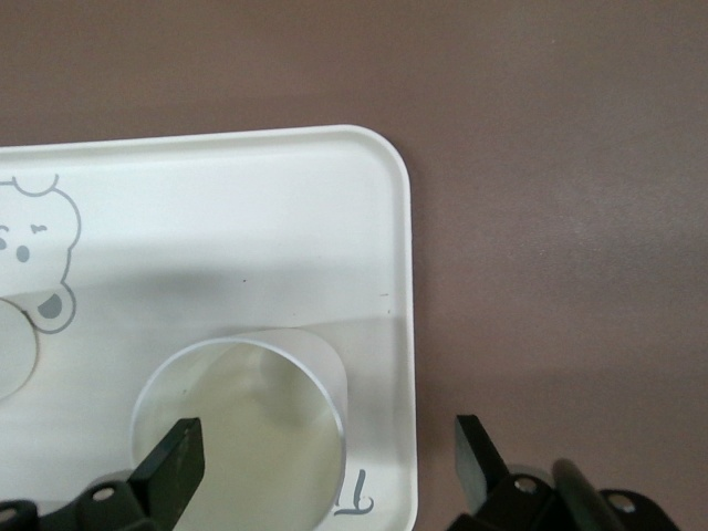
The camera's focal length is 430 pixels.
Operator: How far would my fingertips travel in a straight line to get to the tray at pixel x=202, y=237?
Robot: Approx. 12.3 cm
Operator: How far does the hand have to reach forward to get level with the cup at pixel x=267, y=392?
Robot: Approx. 5.8 cm
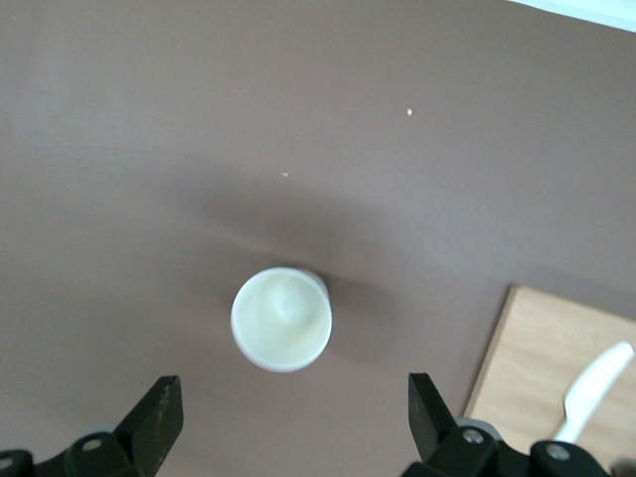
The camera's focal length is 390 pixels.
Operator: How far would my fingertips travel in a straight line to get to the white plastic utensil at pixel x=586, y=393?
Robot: Approx. 30.0 cm
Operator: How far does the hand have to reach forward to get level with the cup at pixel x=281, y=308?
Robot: Approx. 19.2 cm
